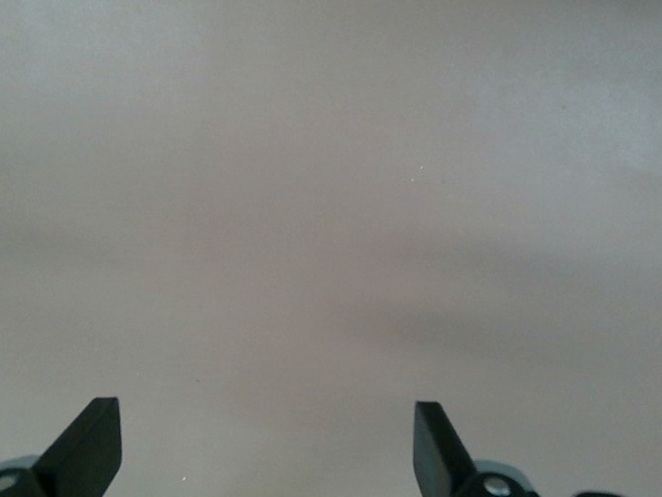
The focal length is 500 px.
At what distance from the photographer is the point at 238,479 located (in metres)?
0.65

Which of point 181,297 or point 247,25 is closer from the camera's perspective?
point 247,25

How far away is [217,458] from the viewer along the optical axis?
2.099 ft

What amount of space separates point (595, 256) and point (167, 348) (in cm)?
51.5

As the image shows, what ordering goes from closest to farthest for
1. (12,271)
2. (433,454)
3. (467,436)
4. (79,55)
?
(433,454)
(79,55)
(12,271)
(467,436)

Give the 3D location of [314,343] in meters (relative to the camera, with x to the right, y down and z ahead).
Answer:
(-0.020, 0.113, 0.605)

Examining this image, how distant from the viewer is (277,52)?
1.696 ft

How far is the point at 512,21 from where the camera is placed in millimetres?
522

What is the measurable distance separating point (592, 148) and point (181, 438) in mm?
596

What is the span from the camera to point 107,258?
0.56m

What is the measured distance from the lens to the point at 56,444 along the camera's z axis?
12.0 centimetres

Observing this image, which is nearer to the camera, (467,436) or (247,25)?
(247,25)

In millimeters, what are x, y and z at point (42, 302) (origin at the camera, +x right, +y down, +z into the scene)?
(-342, 64, 574)

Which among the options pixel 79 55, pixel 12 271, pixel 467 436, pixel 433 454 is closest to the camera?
pixel 433 454

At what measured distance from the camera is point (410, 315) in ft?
1.97

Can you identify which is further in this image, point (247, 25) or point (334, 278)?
point (334, 278)

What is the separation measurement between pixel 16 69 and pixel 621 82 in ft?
2.13

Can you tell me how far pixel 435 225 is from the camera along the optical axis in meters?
0.57

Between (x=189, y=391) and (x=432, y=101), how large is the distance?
444 millimetres

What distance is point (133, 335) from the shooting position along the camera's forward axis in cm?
59.0

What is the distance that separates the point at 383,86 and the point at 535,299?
30.7 centimetres

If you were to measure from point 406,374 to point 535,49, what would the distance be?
1.296 ft

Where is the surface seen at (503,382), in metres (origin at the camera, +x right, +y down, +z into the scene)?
(0.211, 0.164, 0.630)
